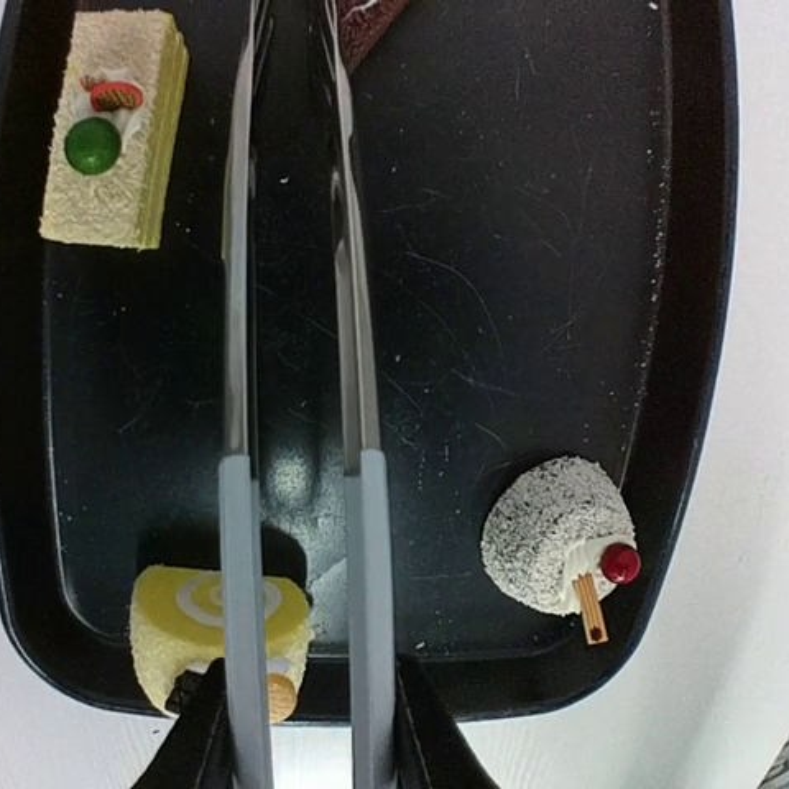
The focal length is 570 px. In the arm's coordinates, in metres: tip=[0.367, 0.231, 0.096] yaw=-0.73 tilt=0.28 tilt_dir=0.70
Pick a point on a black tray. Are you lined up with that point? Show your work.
Black tray: at (548, 148)
Going straight down, the gripper lands at: (302, 498)
Error right in the picture ≈ 0.083 m
Error up in the picture ≈ 0.117 m
Picture right, in the arm's axes = (cos(yaw), sin(yaw)) = (cos(-0.73), sin(-0.73)) = (0.745, -0.667)
Picture up, in the arm's axes = (-sin(yaw), cos(yaw)) = (0.667, 0.745)
Move = error right * picture right + error up * picture up = 0.083 * (0.745, -0.667) + 0.117 * (0.667, 0.745) = (0.140, 0.032) m
New position = tip + move = (0.367, 0.231) + (0.140, 0.032) = (0.507, 0.263) m
Length of the move = sqrt(0.140^2 + 0.032^2) = 0.144 m
Lined up (within 0.02 m)? 0.144 >= 0.02, so no
